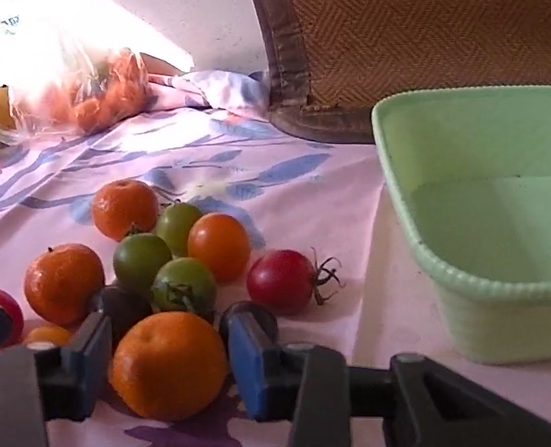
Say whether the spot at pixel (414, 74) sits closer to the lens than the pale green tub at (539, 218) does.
No.
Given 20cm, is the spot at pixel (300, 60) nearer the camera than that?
No.
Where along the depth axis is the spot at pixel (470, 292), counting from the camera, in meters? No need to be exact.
It's roughly 0.14m from the lens.
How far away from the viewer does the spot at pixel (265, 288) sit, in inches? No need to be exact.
Close to 8in.
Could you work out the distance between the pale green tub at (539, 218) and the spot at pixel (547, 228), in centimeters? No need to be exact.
1cm
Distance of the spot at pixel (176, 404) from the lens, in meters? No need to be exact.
Looks like 0.16m.
